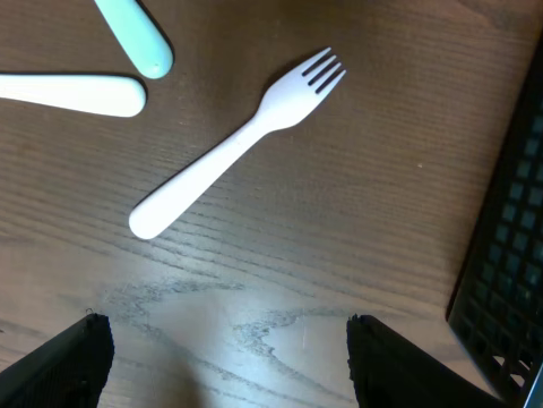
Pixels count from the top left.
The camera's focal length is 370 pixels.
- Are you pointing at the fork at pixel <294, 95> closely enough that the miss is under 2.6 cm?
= No.
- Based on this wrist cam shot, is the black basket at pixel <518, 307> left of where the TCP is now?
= No.
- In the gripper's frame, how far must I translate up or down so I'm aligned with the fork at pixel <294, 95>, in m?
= 0.036 up
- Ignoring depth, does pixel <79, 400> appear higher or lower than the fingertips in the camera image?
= Lower.
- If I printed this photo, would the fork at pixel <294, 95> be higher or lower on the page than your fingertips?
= Higher.
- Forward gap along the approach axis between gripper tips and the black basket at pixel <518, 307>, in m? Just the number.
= 0.071
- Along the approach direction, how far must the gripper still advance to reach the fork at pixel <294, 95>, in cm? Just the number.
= 14.2
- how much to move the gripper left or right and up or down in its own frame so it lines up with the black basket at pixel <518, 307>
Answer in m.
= 0.148 right, then 0.054 down
